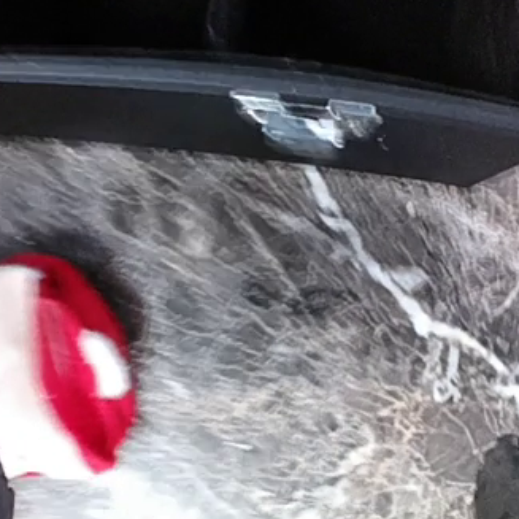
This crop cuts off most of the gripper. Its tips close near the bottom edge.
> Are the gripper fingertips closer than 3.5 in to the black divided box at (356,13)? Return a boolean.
False
